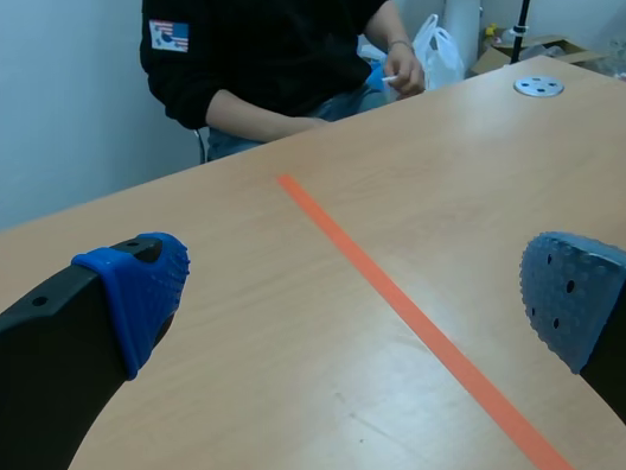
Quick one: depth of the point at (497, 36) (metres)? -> 2.436 m from the camera.
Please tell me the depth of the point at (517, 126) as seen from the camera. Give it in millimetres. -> Approximately 660 mm.
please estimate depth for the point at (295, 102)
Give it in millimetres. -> That's 949 mm.
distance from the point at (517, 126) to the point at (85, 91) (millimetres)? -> I'd say 789 mm.
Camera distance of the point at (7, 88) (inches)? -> Depth: 32.3 in.
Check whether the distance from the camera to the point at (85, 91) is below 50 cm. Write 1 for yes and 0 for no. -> 0
